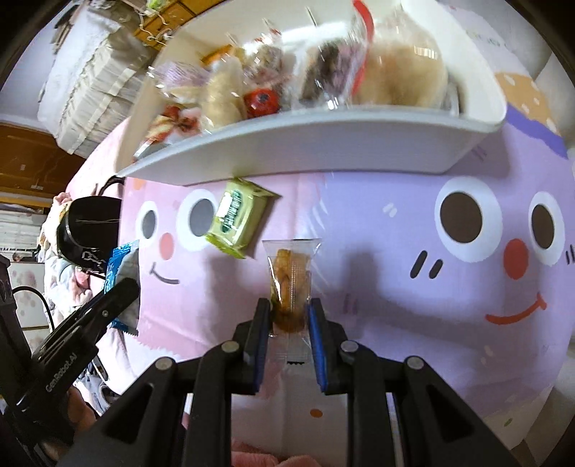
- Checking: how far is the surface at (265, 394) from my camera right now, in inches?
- 7.1 in.
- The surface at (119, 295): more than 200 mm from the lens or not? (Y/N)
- N.
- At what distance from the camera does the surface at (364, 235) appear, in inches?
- 6.0 in.
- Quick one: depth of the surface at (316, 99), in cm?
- 14.0 cm.
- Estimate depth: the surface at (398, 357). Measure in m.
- 0.137 m.
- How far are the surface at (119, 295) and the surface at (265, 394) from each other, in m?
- 0.158 m.
